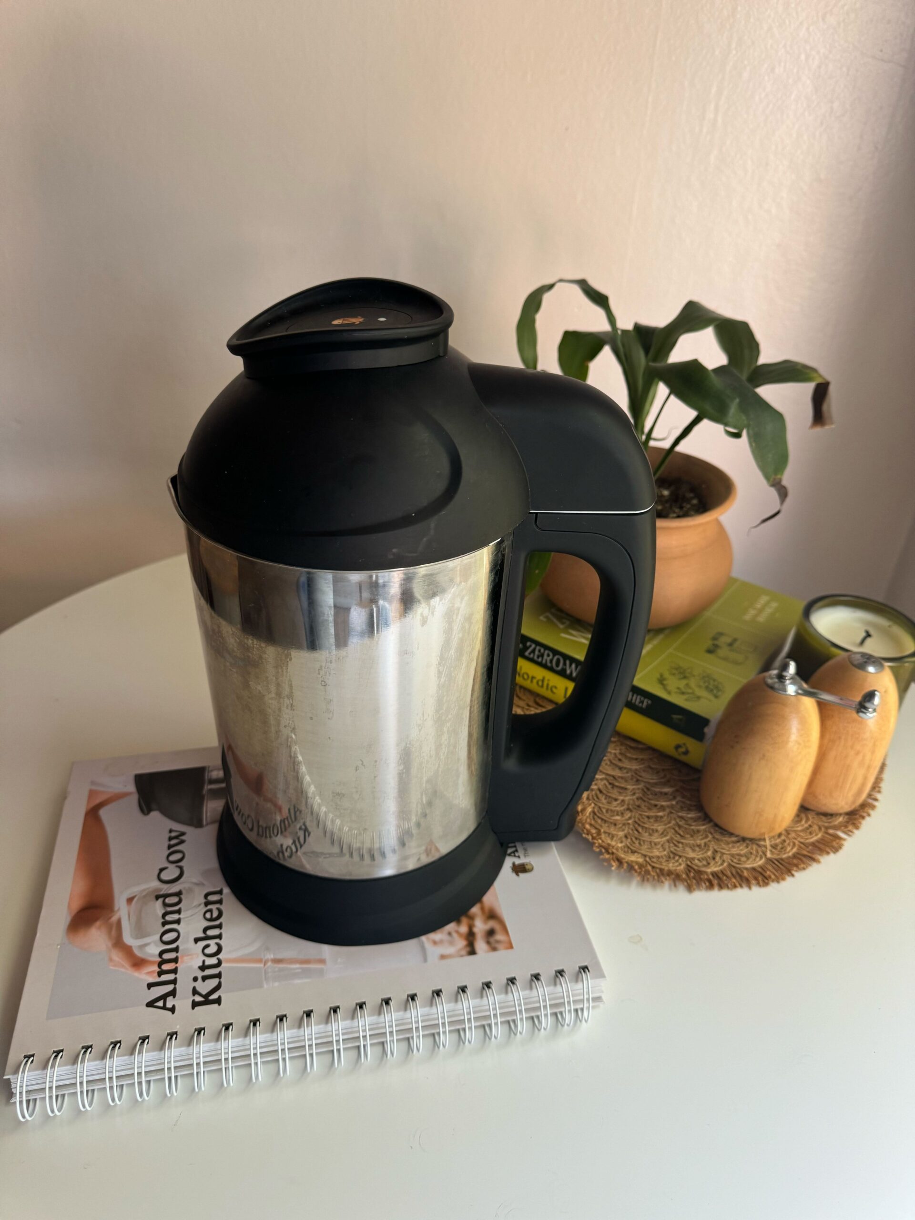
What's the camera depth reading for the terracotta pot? 62.8 cm
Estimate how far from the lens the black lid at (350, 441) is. 39.1 cm
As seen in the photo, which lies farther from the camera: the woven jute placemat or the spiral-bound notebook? the woven jute placemat
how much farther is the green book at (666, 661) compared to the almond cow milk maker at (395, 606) 22.3 cm
